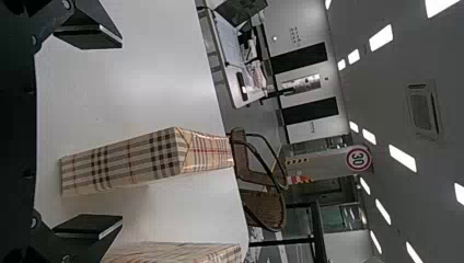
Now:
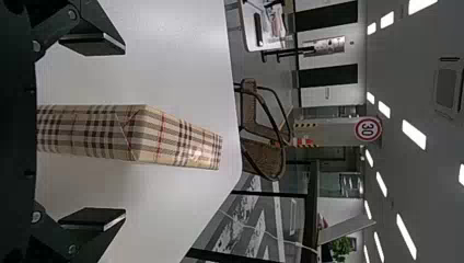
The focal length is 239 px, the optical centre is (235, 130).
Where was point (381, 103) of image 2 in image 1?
[365, 131]
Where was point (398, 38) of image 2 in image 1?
[368, 71]
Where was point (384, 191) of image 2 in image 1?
[387, 218]
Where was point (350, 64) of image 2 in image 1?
[329, 97]
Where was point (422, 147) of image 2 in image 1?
[414, 170]
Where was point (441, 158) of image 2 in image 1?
[434, 179]
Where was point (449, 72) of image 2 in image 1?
[418, 98]
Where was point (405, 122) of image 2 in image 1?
[391, 146]
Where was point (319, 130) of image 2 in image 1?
[311, 165]
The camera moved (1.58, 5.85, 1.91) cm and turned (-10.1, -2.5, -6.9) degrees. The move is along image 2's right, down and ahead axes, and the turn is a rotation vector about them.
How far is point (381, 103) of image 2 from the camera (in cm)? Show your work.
Same point in image 1: (365, 131)
Lens distortion: small
With the camera's turn undone = (365, 131) rotated by (10.1, 2.5, 6.9) degrees = (382, 105)
Shift in y = 105 - 103 = 2 px, too small to triangulate
Depth by eye ≈ 694.1 cm
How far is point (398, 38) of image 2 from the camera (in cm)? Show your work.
Same point in image 1: (368, 71)
Lens distortion: small
With the camera's turn undone = (368, 71) rotated by (10.1, 2.5, 6.9) degrees = (400, 41)
Shift in y = 41 - 38 = 3 px, too small to triangulate
Depth by eye ≈ 526.0 cm
